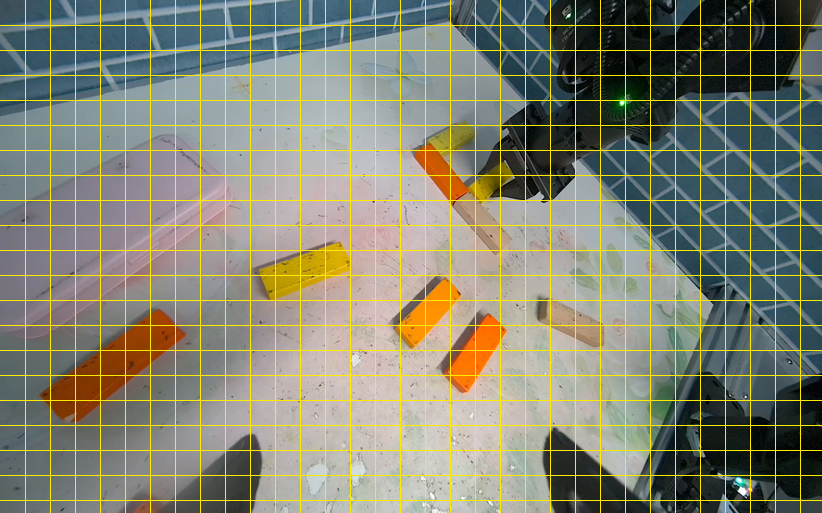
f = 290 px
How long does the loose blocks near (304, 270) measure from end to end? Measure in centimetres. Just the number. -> 8.7
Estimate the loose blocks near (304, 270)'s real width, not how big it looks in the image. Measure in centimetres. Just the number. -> 3.2
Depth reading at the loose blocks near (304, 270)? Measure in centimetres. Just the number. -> 29.9
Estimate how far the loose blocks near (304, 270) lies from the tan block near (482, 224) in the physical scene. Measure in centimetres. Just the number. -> 23.3
